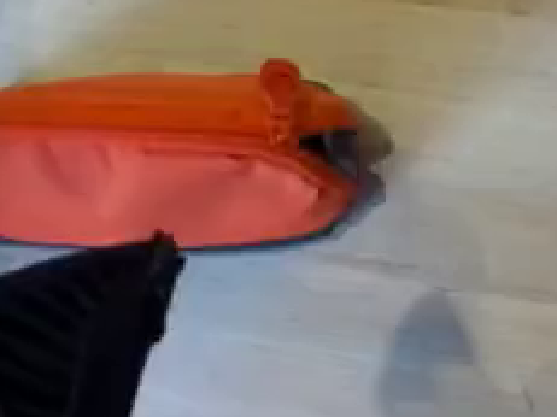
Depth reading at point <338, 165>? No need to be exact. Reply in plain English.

The depth of point <338, 165> is 40 cm.

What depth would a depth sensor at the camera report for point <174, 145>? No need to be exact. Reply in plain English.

The range from the camera to point <174, 145> is 37 cm.

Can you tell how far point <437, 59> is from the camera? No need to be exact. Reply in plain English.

Point <437, 59> has a depth from the camera of 43 cm.

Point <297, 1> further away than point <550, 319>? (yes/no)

yes

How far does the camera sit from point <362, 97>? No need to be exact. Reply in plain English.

The range from the camera to point <362, 97> is 44 cm.

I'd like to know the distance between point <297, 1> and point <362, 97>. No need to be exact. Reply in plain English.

The direct distance between point <297, 1> and point <362, 97> works out to 6 cm.

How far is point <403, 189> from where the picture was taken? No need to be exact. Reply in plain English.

The depth of point <403, 189> is 43 cm.

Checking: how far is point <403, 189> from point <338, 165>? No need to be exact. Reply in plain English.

Straight-line distance, point <403, 189> to point <338, 165>: 5 cm.

